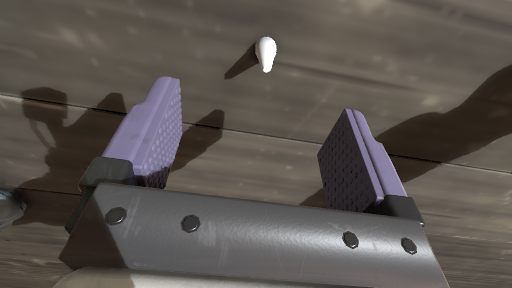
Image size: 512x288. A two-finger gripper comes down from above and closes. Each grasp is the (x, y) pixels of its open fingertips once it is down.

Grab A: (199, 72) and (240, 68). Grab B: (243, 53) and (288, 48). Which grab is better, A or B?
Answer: B

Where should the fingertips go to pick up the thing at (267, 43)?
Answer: [[242, 48], [289, 46]]

